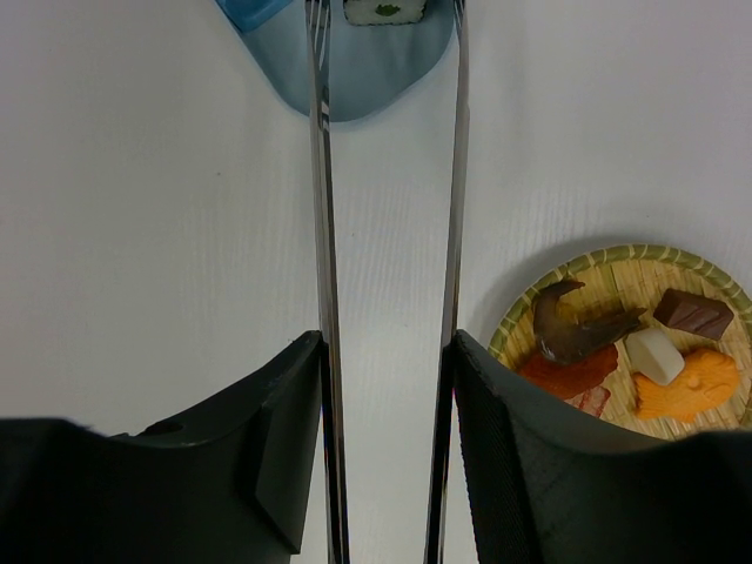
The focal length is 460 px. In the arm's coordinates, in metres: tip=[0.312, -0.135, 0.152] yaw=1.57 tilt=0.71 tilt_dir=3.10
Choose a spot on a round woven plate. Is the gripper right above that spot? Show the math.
Round woven plate: at (625, 276)
Spot straight below the gripper: (378, 278)
Offset right in the picture ≈ 0.146 m
Offset up in the picture ≈ 0.003 m
Picture right, in the arm's axes = (cos(yaw), sin(yaw)) = (cos(1.57), sin(1.57)) = (0.001, 1.000)
Picture up, in the arm's axes = (-sin(yaw), cos(yaw)) = (-1.000, 0.001)
Move = offset right * picture right + offset up * picture up = 0.146 * (0.001, 1.000) + 0.003 * (-1.000, 0.001) = (-0.003, 0.146) m
Target = tip + move = (0.312, -0.135) + (-0.003, 0.146) = (0.309, 0.011) m
Length of the move = sqrt((-0.003)^2 + 0.146^2) = 0.146 m
Lined up (within 0.02 m)? 0.146 >= 0.02, so no
